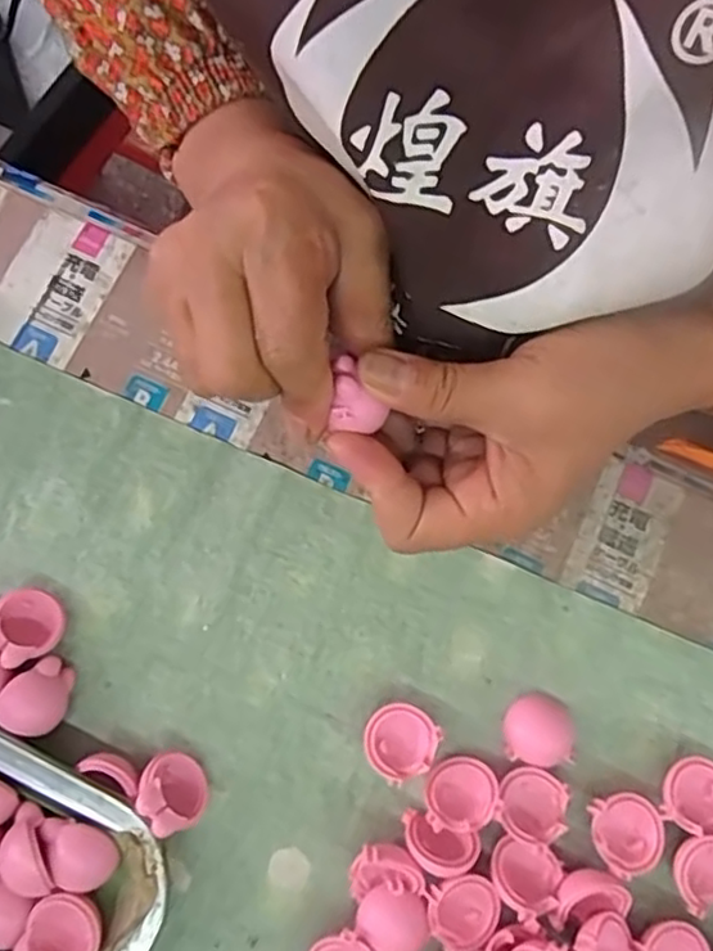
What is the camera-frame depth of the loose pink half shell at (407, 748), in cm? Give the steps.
Opposite edges: (401, 702), (401, 784)
Physical size parallel to the image plane ≈ 3.4 cm
Size in pixels = 784 − 702 = 82 px
Focal length ≈ 770 px
Depth = focal length × physical size / size in pixels = 770 × 3.4 / 82 = 31.9 cm
